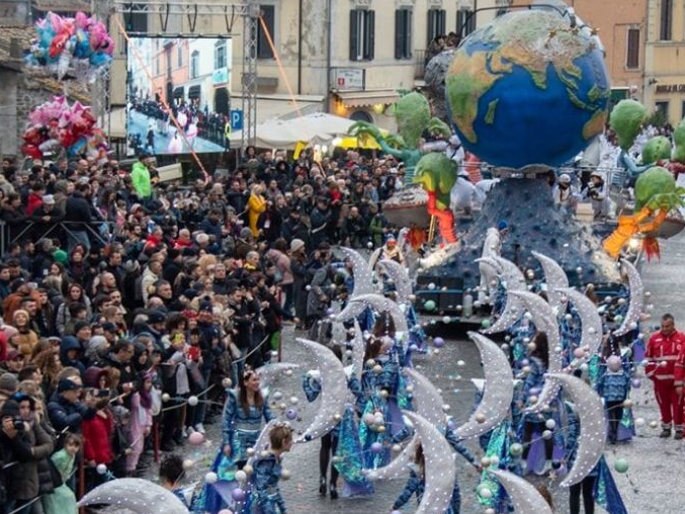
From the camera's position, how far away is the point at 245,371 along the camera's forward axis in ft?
56.0

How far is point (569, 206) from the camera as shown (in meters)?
31.5

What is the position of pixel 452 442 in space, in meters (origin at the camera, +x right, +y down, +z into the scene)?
(0.83, 1.40, 15.54)

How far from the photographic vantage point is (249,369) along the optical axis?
17153 millimetres

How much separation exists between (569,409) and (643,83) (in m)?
48.8

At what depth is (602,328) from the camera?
20.4 m

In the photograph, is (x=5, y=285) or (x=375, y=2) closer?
(x=5, y=285)

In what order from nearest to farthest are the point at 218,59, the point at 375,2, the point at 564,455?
the point at 564,455 < the point at 218,59 < the point at 375,2

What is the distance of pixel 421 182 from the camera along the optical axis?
29.0 meters

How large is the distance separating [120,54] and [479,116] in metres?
20.7

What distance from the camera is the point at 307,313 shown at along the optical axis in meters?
26.2

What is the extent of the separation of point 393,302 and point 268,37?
30.0 m

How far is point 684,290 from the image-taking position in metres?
32.7

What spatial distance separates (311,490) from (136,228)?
9.34 meters

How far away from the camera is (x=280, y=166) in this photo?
120ft

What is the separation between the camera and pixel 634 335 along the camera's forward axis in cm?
2278

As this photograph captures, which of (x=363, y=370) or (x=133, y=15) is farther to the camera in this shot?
(x=133, y=15)

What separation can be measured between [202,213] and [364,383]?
12590 millimetres

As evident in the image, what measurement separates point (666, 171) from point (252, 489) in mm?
15164

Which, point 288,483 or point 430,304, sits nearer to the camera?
point 288,483

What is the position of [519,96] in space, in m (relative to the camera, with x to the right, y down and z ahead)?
(2.23, -2.02, 26.15)

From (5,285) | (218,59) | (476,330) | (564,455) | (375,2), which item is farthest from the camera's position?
(375,2)

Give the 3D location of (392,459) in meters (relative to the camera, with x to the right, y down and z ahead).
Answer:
(0.42, 1.73, 17.62)
